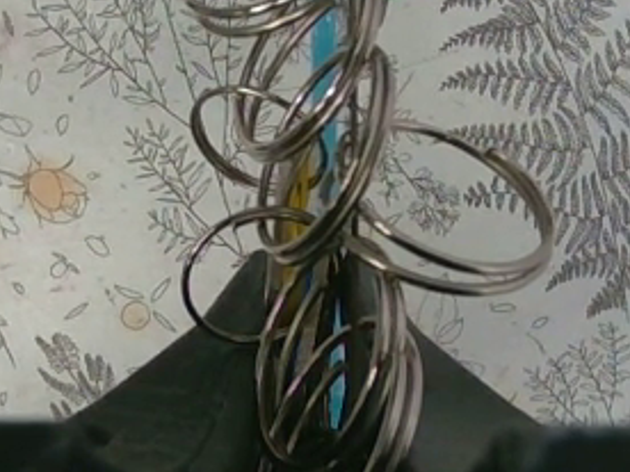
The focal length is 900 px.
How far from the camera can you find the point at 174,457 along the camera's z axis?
0.224 ft

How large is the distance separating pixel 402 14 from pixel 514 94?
0.048 m

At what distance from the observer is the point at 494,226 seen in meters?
0.308

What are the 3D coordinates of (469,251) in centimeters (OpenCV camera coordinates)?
(5.3, 0.5, 30.8)

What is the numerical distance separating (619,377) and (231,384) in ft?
0.879

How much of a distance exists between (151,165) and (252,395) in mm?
197

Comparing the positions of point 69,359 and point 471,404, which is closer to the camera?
point 471,404

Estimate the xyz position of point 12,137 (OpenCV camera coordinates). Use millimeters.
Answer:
(-93, -30, 272)

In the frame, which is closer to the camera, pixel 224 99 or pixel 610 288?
pixel 224 99

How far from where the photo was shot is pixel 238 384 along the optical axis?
0.092 metres

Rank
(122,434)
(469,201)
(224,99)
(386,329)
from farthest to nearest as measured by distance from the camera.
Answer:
(469,201), (224,99), (386,329), (122,434)

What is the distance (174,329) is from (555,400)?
13.8cm

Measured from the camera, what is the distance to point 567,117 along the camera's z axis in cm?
30.5

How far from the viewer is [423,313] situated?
1.015 feet

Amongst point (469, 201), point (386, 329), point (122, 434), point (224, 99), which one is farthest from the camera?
point (469, 201)

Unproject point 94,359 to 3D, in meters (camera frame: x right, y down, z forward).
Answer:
(-0.070, 0.039, 0.290)

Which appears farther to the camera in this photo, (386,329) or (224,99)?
(224,99)

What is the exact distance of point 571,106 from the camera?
305 millimetres

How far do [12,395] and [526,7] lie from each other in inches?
8.26

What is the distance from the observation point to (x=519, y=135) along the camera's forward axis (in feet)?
0.995

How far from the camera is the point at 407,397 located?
8.7 cm

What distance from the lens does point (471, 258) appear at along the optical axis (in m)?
0.309

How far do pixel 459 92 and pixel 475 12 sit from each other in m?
0.027
